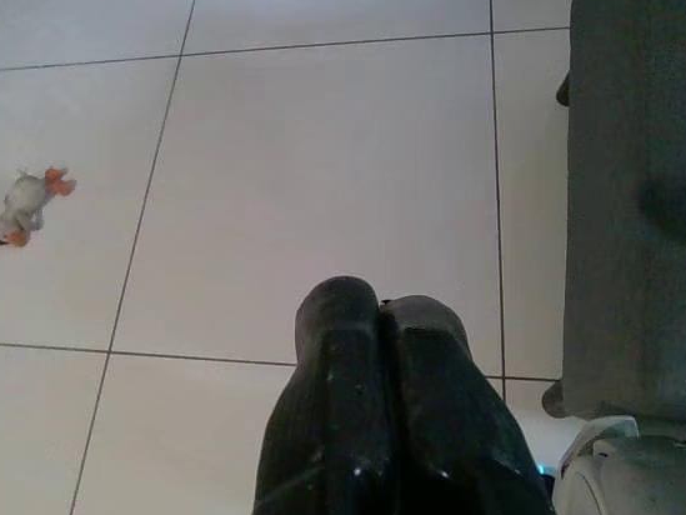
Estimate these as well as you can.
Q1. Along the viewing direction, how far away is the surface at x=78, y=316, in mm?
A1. 802 mm.

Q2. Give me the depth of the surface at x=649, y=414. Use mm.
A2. 318 mm.

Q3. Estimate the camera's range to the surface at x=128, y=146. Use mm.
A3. 894 mm.

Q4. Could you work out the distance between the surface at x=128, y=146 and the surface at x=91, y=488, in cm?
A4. 56.0 cm.

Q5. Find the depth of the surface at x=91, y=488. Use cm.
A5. 71.2 cm.

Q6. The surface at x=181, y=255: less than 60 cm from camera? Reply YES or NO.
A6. NO.

